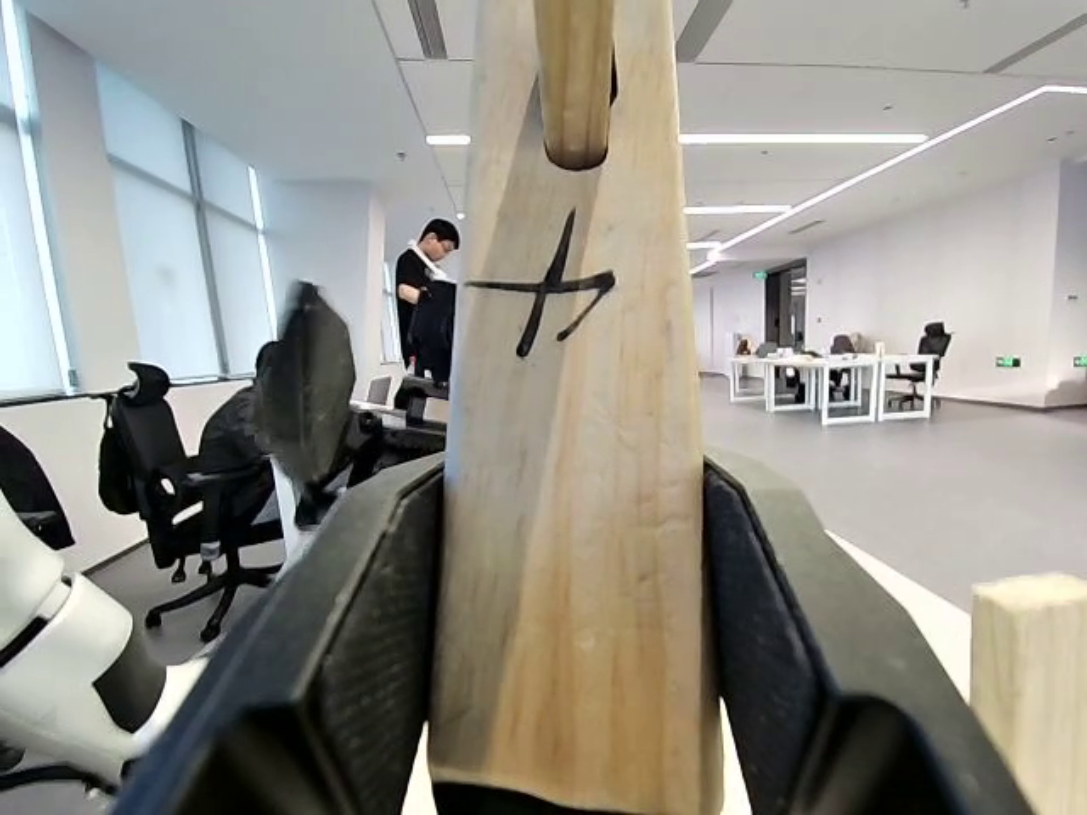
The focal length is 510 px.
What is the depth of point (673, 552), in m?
0.079
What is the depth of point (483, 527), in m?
0.081
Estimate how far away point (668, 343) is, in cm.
8.5
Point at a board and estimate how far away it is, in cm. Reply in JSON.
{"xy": [574, 700], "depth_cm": 7.5}
